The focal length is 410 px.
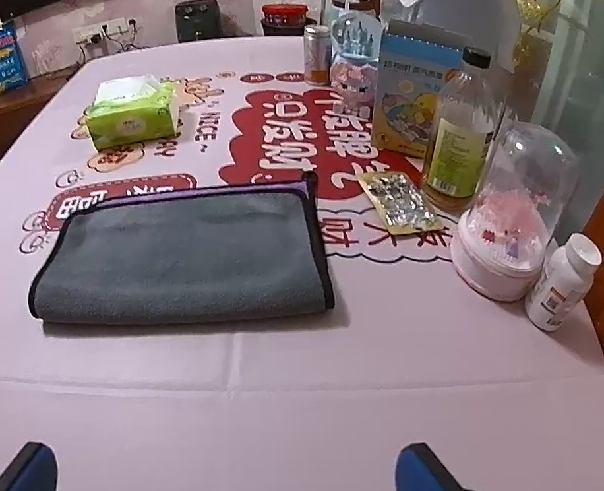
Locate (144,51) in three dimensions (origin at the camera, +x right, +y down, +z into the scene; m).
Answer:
(-0.388, -0.545, 0.949)

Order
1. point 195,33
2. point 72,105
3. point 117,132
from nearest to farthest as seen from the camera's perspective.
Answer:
1. point 117,132
2. point 72,105
3. point 195,33

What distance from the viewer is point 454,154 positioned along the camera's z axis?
0.438 meters

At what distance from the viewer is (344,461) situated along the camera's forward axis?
0.279 m

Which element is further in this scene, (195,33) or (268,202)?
(195,33)

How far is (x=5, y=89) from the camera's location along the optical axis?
1.943 m

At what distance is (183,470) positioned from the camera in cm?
26.5

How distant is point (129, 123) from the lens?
563mm

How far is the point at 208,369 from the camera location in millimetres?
329

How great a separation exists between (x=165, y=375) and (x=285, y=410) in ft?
0.359

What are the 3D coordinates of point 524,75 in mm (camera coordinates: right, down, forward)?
(390, -307, 578)

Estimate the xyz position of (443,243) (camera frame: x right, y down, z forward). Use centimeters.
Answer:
(16.6, -0.7, 45.4)

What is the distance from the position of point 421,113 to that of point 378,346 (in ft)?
1.108

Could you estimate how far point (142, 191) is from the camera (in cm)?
50.3

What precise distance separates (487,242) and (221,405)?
306mm

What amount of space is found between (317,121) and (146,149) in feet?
0.888

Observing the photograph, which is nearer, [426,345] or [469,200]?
[426,345]

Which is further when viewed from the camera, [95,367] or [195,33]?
[195,33]

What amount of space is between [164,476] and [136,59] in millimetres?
978

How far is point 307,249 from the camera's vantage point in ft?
1.321

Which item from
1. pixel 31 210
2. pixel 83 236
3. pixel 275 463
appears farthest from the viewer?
pixel 31 210

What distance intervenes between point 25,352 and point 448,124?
0.513 metres

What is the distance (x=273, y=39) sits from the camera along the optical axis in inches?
38.02
